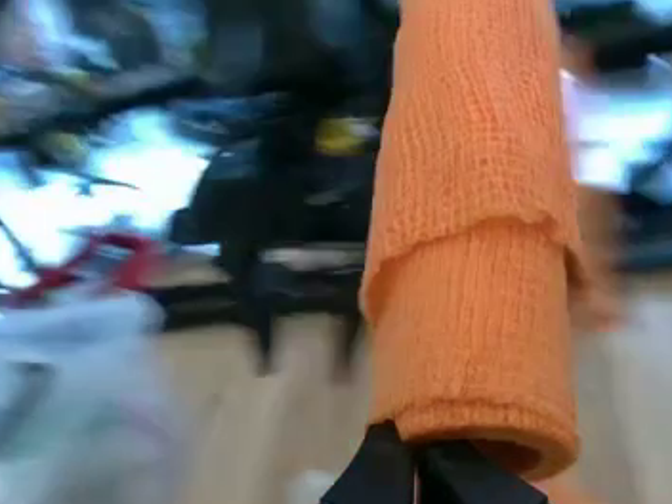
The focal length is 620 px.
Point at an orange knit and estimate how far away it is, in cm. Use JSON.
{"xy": [472, 270], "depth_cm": 10.7}
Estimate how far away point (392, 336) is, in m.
0.11
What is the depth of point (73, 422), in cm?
42.1
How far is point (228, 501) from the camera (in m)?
0.54
